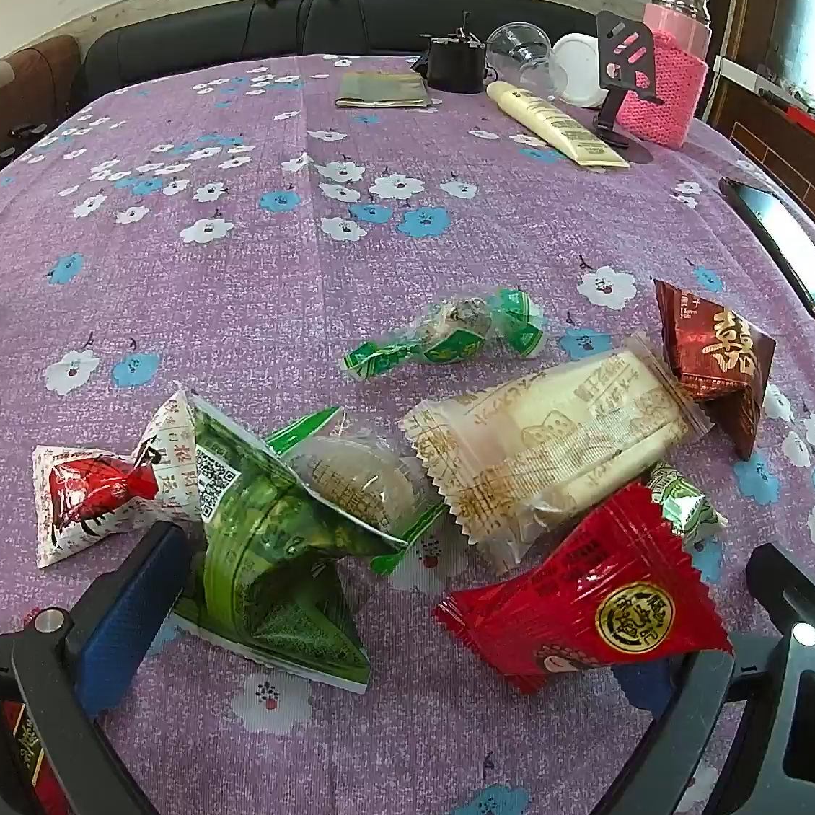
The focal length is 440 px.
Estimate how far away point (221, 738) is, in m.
0.08
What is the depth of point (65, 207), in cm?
23.1
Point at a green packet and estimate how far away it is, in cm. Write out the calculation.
Location: (451, 331)
Edge pixels: (437, 301), (446, 363)
Apparent size = sqrt((446 - 437)^2 + (363 - 301)^2) = 63 px
Real size: about 2.0 cm
Depth = focal length * real size / apparent size = 440 * 2.0 / 63 = 14.0 cm
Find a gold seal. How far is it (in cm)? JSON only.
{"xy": [635, 617], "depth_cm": 5.3}
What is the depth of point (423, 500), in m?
0.10
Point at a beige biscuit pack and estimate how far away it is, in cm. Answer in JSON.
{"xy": [523, 454], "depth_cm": 9.9}
